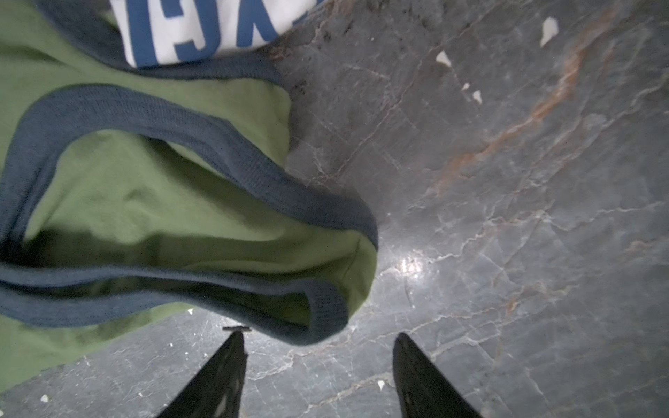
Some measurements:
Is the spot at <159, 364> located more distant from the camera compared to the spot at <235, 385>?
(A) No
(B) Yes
B
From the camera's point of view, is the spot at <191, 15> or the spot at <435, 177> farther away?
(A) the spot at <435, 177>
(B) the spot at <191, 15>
A
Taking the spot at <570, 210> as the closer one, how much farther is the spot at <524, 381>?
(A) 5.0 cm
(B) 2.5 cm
B
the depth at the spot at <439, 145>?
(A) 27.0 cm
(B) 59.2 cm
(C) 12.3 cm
C
